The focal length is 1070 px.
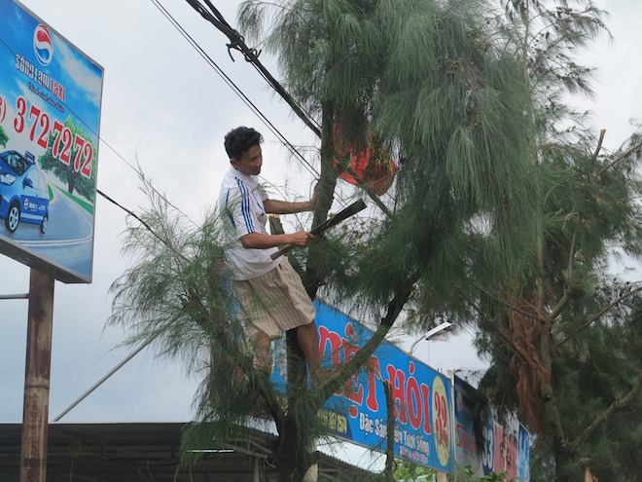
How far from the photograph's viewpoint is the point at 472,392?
1327 centimetres

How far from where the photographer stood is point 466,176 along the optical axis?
13.0ft

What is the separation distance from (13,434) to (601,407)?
9.12 m

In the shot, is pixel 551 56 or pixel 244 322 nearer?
pixel 244 322

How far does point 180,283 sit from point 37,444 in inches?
120

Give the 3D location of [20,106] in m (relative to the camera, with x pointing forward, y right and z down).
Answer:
(7.26, -2.03, -0.91)

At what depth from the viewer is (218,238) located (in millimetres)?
4148

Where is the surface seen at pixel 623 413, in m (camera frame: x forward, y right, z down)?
(15.60, 4.39, 2.50)

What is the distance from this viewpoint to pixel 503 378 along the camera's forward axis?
15219mm

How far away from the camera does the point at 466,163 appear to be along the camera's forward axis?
3992 mm

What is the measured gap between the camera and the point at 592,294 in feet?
43.2

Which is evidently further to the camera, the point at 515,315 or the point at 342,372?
the point at 515,315

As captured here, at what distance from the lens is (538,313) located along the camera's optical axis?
12617 millimetres

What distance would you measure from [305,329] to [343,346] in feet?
0.65

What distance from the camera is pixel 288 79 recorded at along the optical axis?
4980 mm

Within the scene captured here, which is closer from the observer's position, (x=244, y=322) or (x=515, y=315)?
(x=244, y=322)

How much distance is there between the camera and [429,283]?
4.44 meters

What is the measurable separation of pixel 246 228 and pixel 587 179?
754cm

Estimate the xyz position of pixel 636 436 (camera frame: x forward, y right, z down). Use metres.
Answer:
(15.80, 4.65, 2.88)

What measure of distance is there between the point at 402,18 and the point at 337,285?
122 centimetres

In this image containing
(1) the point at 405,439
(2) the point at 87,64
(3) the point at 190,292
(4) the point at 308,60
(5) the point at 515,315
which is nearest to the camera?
(3) the point at 190,292

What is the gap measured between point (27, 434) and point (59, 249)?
4.87 feet

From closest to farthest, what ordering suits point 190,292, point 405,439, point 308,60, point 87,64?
point 190,292
point 308,60
point 87,64
point 405,439
